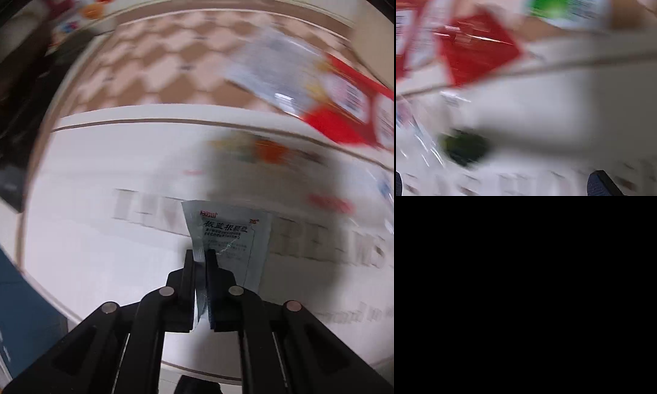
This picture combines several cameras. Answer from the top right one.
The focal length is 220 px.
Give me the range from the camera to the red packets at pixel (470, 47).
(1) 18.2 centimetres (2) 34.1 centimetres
(1)
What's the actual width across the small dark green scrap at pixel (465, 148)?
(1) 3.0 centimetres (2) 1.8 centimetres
(1)
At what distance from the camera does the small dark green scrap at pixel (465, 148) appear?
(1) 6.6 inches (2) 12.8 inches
(1)
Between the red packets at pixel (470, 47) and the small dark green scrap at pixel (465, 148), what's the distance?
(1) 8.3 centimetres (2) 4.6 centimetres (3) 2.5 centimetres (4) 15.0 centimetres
(1)
